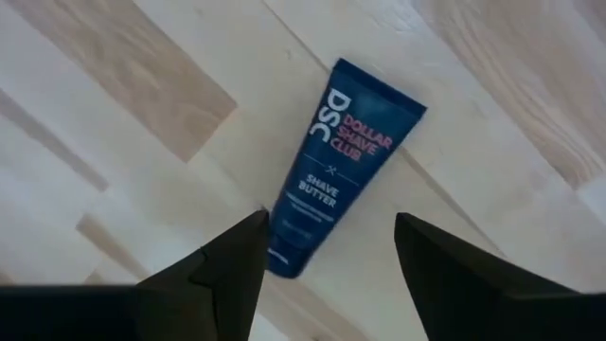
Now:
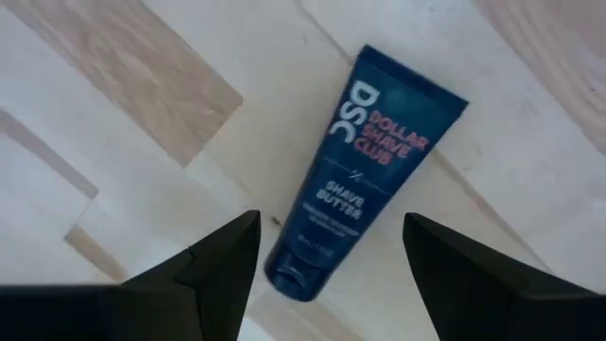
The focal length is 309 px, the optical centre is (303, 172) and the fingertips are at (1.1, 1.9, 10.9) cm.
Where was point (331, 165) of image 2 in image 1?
[310, 161]
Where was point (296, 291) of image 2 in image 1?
[281, 269]
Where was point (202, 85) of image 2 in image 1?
[200, 91]
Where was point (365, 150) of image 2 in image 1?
[340, 148]
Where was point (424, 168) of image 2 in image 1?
[392, 163]
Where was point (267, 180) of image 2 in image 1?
[257, 174]
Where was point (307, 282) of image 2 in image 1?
[290, 261]
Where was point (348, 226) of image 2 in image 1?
[325, 213]
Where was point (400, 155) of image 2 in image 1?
[369, 152]
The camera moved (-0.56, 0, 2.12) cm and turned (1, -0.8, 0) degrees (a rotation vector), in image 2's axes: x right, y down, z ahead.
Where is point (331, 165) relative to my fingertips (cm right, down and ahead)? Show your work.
Same point in image 1: (310, 161)
Lens distortion: small
Without the rotation = (310, 161) rotated by (-1, 0.8, 0) degrees = (314, 166)
Shift in x = 314 - 331 = -17 px
Pixels from centre = 314 - 303 = 11 px
Depth = (focal length * move right - pixels from centre * move ahead) / shift = (309 * (-0.56) - 11 * 2.12) / (-17) = (-173.04 - 23.32) / (-17) = -196.36 / (-17) = 11.6 cm
Right of the camera = (x - centre x) * depth / focal length = (331 - 303) * 11.6 / 309 = 1.1 cm
Down from the camera = (y - centre y) * depth / focal length = (165 - 172) * 11.6 / 309 = -0.3 cm
Offset = (right, down, depth) - fingertips = (1.1, -0.3, 11.6) - (1.1, 1.9, 10.9) = (0.0, -2.2, 0.7) cm
Between the fingers? maybe
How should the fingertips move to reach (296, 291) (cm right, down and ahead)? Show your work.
Same point in image 1: (281, 269)
Lens distortion: small
Without the rotation = (281, 269) rotated by (-1, 0.8, 0) degrees = (285, 275)
Shift in y = 275 - 291 = -16 px
Pixels from centre = 275 - 172 = 103 px
Depth = (focal length * move down - pixels from centre * move ahead) / shift = (309 * 0 - 103 * 2.12) / (-16) = (0 - 218.36) / (-16) = -218.36 / (-16) = 13.6 cm
Right of the camera = (x - centre x) * depth / focal length = (296 - 303) * 13.6 / 309 = -0.3 cm
Down from the camera = (y - centre y) * depth / focal length = (291 - 172) * 13.6 / 309 = 5.2 cm
Offset = (right, down, depth) - fingertips = (-0.3, 5.2, 13.6) - (1.1, 1.9, 10.9) = (-1.4, 3.3, 2.7) cm
Between the fingers? no
